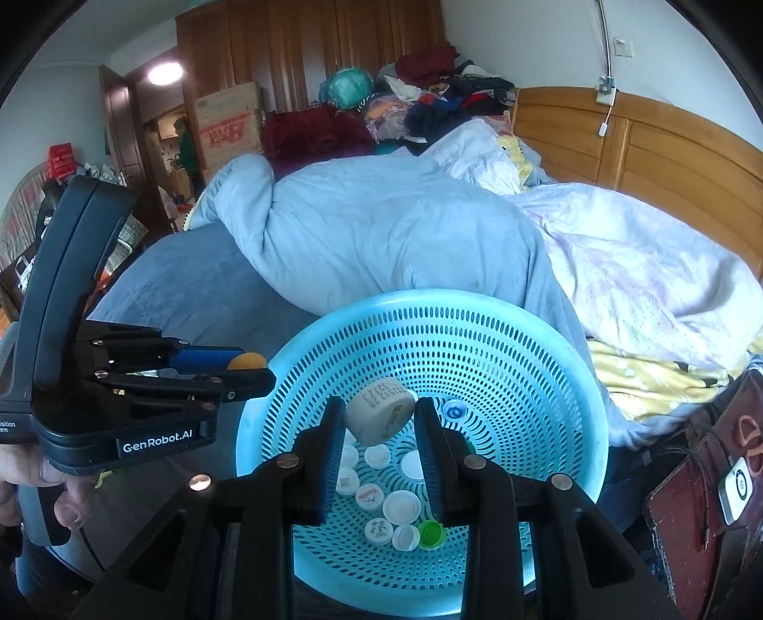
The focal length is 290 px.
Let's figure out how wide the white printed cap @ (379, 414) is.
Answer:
29 mm.
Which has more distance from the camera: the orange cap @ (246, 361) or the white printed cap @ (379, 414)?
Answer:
The orange cap.
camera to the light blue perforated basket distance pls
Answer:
218 mm.
